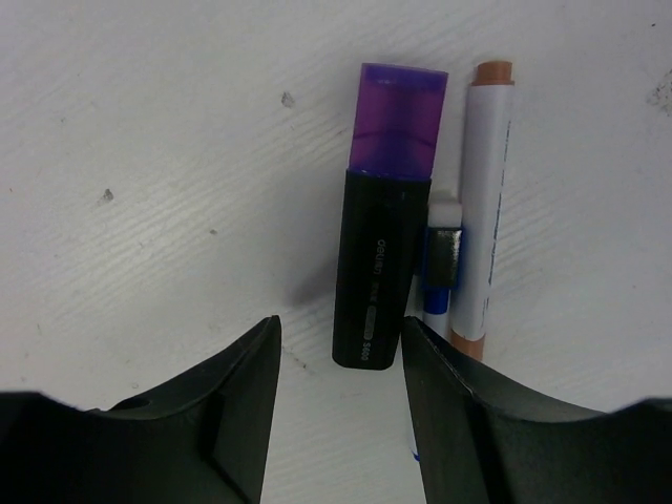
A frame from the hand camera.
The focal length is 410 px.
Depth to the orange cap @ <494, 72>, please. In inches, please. 4.8 inches
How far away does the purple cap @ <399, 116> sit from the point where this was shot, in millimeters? 122 millimeters
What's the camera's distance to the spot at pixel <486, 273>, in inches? 5.6 inches
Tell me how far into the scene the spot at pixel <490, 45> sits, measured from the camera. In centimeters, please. 12.8 centimeters
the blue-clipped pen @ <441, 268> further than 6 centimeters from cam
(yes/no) yes
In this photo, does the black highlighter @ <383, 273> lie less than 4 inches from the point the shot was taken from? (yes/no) no
